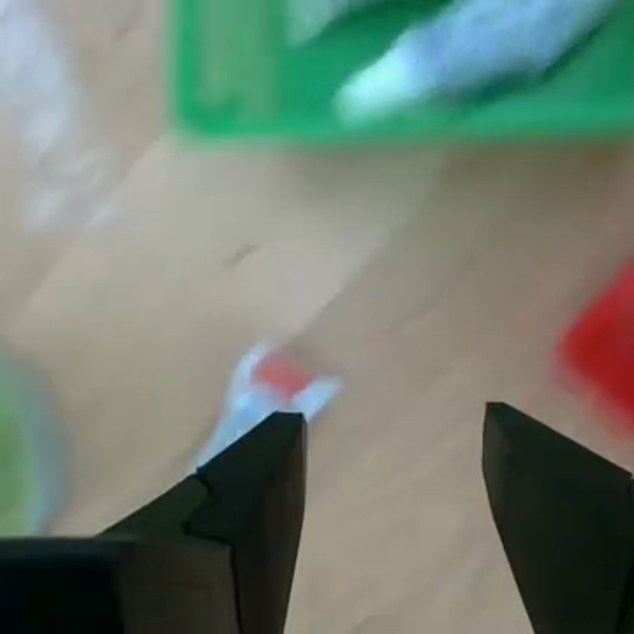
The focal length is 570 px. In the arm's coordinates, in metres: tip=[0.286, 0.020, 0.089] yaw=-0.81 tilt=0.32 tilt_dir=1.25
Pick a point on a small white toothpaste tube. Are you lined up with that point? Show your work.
Small white toothpaste tube: pixel (493, 41)
Where the gripper would land: (410, 355)
Offset right in the picture ≈ 0.025 m
Offset up in the picture ≈ 0.100 m
Picture right, in the arm's axes = (cos(yaw), sin(yaw)) = (cos(-0.81), sin(-0.81)) = (0.689, -0.724)
Picture up, in the arm's axes = (-sin(yaw), cos(yaw)) = (0.724, 0.689)
Move = offset right × picture right + offset up × picture up = 0.025 × (0.689, -0.724) + 0.100 × (0.724, 0.689) = (0.090, 0.051) m
Target = tip + move = (0.286, 0.020) + (0.090, 0.051) = (0.376, 0.071) m
Length of the move = √(0.090² + 0.051²) = 0.103 m
Lined up (within 0.02 m)? 0.103 ≥ 0.02, so no
